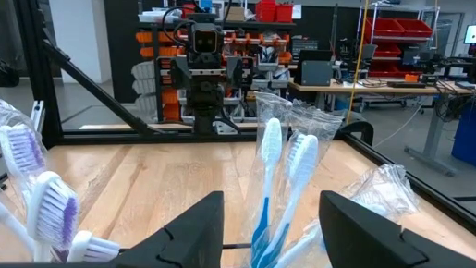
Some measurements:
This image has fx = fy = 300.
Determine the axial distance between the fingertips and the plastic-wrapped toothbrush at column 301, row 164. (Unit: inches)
2.1 in
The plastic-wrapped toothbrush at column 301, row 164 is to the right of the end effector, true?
yes
